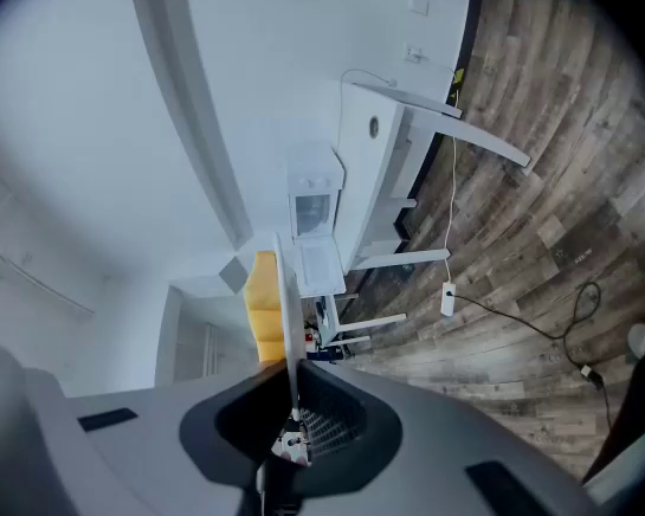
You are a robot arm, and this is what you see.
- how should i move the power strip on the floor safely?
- unplug it first, then lift it by its body rather than pulling on the cord.
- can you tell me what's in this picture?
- it's a sideways view from a gripper of a room with white walls, white furniture, something yellow that looks like cloth, and a wood-look floor with a power strip and cord on it.
- When you look at this photo, can you tell me which of the two, the spot at 292,176 or the point @ 265,304, is positioned farther away from the camera that took it? Answer in a sentence.
- The spot at 292,176, it's more distant.
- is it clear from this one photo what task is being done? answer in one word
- no
